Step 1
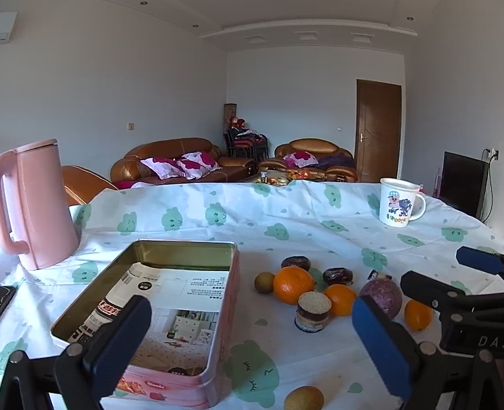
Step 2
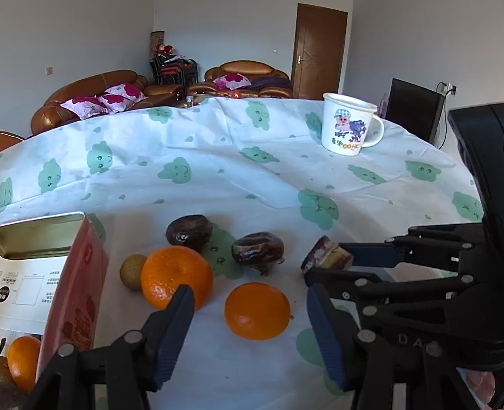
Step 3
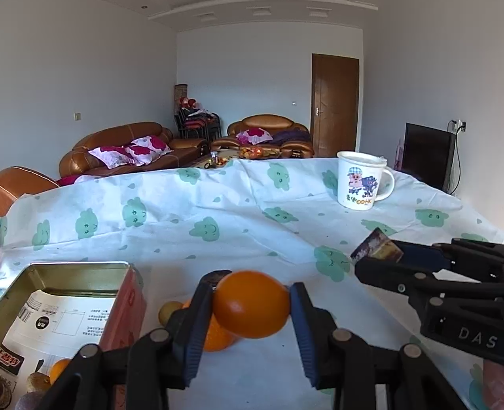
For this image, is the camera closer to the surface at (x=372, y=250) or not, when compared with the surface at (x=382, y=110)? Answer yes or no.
Yes
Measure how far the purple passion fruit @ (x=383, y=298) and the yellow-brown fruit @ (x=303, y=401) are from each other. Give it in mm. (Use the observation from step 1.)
133 millimetres
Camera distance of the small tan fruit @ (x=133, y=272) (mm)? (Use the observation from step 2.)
150 millimetres
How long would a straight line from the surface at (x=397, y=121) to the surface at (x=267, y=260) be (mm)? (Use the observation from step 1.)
4632 millimetres
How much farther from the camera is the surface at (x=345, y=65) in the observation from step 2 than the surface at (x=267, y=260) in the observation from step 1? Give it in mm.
3305 millimetres
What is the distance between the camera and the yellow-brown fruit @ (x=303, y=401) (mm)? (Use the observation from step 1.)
121 millimetres
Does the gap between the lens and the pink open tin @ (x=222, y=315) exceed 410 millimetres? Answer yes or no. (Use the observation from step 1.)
No
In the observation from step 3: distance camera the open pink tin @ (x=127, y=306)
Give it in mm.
164 millimetres
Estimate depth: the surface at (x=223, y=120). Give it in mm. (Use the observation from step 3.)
4429 millimetres
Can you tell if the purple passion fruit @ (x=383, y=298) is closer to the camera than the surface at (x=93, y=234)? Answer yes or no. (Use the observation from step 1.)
Yes
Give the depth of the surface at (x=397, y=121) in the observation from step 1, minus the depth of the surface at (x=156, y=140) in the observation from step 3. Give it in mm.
677 millimetres
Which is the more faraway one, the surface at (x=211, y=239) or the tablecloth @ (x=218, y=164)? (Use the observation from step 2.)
The tablecloth @ (x=218, y=164)
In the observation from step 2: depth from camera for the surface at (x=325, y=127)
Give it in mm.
406 millimetres
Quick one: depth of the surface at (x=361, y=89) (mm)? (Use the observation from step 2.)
3141 millimetres
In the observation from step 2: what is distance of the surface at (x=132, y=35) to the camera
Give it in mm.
2934 millimetres
